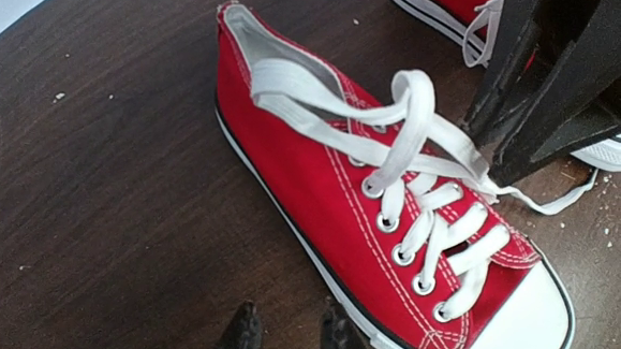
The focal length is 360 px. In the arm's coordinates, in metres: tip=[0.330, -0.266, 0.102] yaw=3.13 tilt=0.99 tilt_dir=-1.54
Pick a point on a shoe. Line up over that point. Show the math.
Shoe: at (447, 290)
Going straight down, the gripper lands at: (301, 327)
Offset right in the image ~ 0.063 m
Offset up in the image ~ 0.010 m
Image right, in the arm's axes = (cos(yaw), sin(yaw)) = (cos(3.13), sin(3.13)) = (-1.000, 0.012)
Image up, in the arm's axes = (-sin(yaw), cos(yaw)) = (-0.012, -1.000)
Move = offset right * image right + offset up * image up = 0.063 * (-1.000, 0.012) + 0.010 * (-0.012, -1.000) = (-0.063, -0.009) m
Target = tip + move = (0.330, -0.266) + (-0.063, -0.009) = (0.267, -0.275) m
Length of the move = sqrt((-0.063)**2 + (-0.009)**2) = 0.064 m
Lined up before the move (within 0.02 m)? 0.064 >= 0.02, so no
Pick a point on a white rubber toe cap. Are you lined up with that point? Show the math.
White rubber toe cap: at (527, 338)
Going straight down, the gripper lands at: (301, 327)
Offset right in the image ~ 0.100 m
Offset up in the image ~ -0.019 m
Image right, in the arm's axes = (cos(yaw), sin(yaw)) = (cos(3.13), sin(3.13)) = (-1.000, 0.012)
Image up, in the arm's axes = (-sin(yaw), cos(yaw)) = (-0.012, -1.000)
Move = offset right * image right + offset up * image up = 0.100 * (-1.000, 0.012) + (-0.019) * (-0.012, -1.000) = (-0.100, 0.020) m
Target = tip + move = (0.330, -0.266) + (-0.100, 0.020) = (0.230, -0.246) m
Length of the move = sqrt((-0.100)**2 + 0.020**2) = 0.102 m
Lined up (within 0.02 m)? 0.102 >= 0.02, so no
